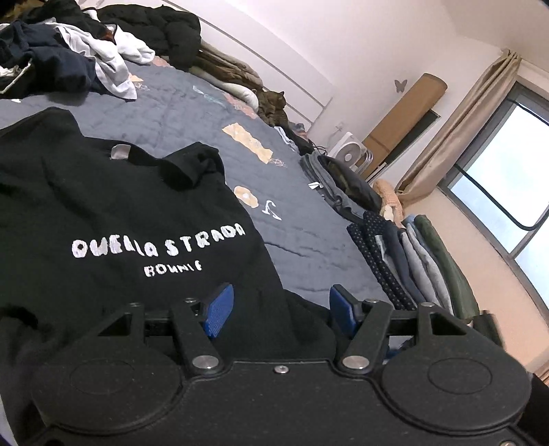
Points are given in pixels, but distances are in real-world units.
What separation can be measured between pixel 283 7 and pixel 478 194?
6.123 ft

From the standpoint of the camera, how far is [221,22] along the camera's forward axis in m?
1.18

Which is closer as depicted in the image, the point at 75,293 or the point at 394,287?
the point at 75,293

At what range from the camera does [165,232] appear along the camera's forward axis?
0.26m

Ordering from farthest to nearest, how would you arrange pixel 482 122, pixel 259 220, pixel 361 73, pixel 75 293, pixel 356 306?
1. pixel 361 73
2. pixel 482 122
3. pixel 259 220
4. pixel 75 293
5. pixel 356 306

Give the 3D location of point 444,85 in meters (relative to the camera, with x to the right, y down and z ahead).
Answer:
(1.363, -1.177, 1.579)

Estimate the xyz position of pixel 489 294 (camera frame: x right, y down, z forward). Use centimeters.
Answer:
(125.6, 40.7, 112.8)

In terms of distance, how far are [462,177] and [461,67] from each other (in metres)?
1.08

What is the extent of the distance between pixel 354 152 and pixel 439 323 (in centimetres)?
198.9

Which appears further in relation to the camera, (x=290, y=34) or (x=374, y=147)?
(x=374, y=147)

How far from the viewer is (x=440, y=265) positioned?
0.54 meters

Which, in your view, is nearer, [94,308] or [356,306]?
[356,306]

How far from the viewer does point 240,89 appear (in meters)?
1.27

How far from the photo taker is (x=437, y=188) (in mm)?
1602

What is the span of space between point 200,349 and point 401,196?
5.949ft

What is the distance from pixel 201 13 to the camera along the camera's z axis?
1.10m

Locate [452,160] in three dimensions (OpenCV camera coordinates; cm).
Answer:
(120.1, -47.0, 147.1)

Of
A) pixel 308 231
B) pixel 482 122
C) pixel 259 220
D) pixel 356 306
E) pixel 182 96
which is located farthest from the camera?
pixel 482 122

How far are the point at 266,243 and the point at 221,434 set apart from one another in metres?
0.38

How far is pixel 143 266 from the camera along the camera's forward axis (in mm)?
209

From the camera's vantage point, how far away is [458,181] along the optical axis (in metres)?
1.59

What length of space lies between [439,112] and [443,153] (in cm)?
53.7

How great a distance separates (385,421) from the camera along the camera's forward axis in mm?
39
